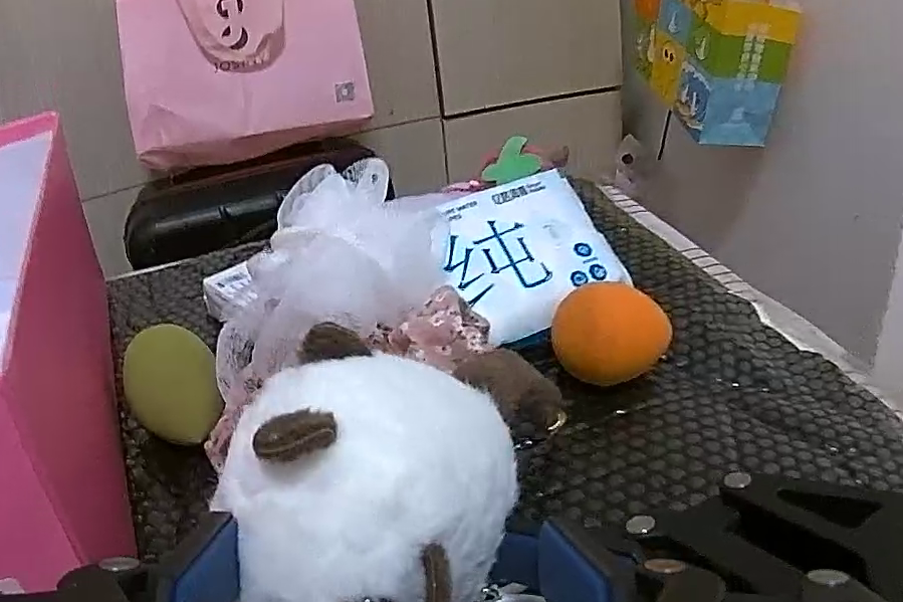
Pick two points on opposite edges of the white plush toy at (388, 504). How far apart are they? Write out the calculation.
True size ≈ 6.2 cm
Endpoints: (232, 442), (496, 548)
Apparent size = √((496 - 232)² + (548 - 442)²) = 284 px
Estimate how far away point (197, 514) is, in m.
0.263
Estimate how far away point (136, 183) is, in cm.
106.9
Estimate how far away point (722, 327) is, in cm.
32.0
